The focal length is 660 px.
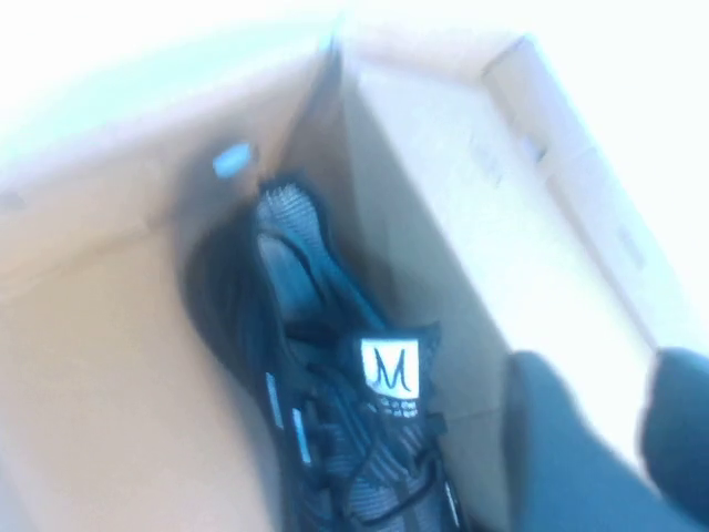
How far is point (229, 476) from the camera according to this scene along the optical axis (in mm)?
373

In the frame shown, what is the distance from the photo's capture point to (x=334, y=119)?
1.148ft

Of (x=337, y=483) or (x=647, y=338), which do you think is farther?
(x=647, y=338)

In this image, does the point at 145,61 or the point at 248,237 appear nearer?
the point at 248,237

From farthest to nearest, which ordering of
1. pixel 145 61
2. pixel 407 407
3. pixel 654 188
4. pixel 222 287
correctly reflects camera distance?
1. pixel 654 188
2. pixel 145 61
3. pixel 222 287
4. pixel 407 407

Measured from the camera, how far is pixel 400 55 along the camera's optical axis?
1.202 ft

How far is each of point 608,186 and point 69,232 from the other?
0.36 m

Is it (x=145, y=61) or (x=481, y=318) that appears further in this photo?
(x=145, y=61)

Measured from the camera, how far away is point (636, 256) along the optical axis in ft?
1.54

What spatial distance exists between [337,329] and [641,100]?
30.4 cm

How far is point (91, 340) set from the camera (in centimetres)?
37.0

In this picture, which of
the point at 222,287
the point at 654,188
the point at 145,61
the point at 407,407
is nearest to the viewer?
the point at 407,407

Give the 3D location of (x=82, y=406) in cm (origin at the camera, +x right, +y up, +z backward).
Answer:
(-14.0, -7.1, -35.8)

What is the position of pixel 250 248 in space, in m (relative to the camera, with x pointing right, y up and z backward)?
(-0.046, 0.012, -0.328)

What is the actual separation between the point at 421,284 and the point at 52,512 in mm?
220

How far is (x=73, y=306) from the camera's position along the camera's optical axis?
372 mm

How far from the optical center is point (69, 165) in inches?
11.12

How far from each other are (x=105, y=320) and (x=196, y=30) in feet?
0.68

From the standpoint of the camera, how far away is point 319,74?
1.064 feet

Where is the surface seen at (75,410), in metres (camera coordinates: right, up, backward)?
(-0.143, -0.073, -0.356)

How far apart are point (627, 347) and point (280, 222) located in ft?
0.82

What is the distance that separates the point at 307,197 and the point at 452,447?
0.16m

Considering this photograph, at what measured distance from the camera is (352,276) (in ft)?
1.12
